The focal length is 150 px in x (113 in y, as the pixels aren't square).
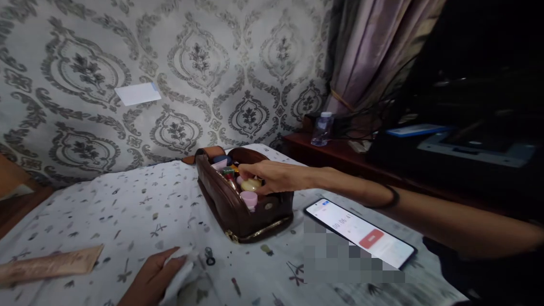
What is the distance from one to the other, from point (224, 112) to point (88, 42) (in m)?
0.491

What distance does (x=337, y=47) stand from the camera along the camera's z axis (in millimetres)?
739

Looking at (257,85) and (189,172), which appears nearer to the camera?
(189,172)

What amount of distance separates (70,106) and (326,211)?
830 millimetres

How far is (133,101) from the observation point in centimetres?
38.7

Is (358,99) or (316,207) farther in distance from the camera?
(358,99)

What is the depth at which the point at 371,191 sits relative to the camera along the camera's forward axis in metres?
0.244

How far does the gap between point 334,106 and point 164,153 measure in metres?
0.949

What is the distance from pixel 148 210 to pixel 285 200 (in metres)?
0.382

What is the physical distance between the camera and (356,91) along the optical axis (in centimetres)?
91.1

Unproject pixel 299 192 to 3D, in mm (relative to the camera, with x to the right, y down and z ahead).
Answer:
(68, 150, 500)

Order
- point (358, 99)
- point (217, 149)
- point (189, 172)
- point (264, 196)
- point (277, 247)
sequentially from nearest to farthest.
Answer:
1. point (264, 196)
2. point (277, 247)
3. point (217, 149)
4. point (189, 172)
5. point (358, 99)

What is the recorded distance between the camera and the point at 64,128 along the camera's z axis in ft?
0.991

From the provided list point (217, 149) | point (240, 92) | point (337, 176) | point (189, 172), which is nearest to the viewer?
point (337, 176)

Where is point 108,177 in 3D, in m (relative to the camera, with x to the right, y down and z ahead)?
(-0.655, 0.143, 0.454)

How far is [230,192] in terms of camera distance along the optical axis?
27.6 cm

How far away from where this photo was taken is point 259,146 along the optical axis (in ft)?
2.474

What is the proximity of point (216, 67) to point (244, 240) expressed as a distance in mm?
685

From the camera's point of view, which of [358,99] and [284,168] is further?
[358,99]

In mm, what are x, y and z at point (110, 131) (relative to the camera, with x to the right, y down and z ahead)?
(-575, -101, 393)

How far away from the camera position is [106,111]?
1.158ft

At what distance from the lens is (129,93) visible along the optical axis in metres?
0.369

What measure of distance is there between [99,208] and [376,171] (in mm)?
868
